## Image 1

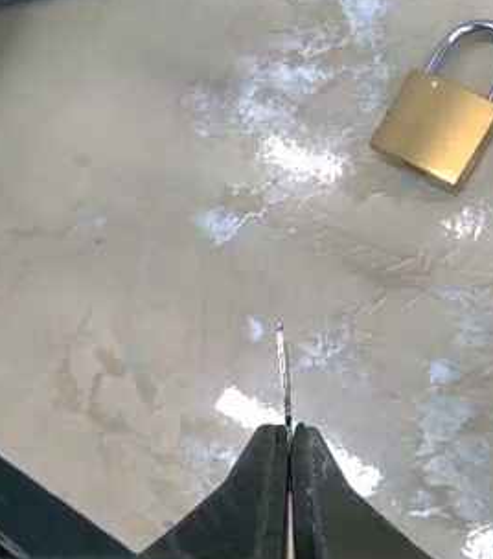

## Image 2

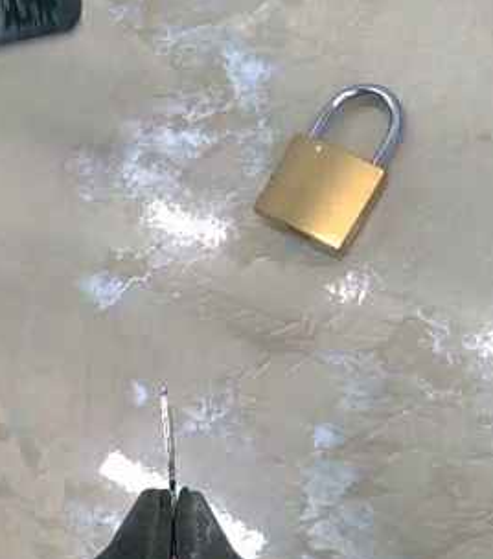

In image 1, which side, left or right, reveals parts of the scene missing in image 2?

Left.

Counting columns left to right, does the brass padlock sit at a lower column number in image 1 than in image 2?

No.

